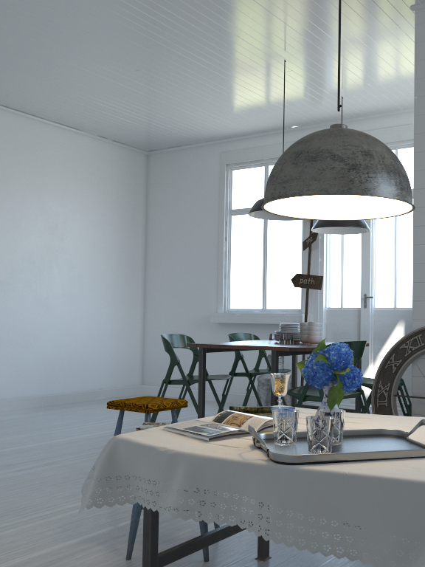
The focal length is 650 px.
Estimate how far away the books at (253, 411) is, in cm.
288.3
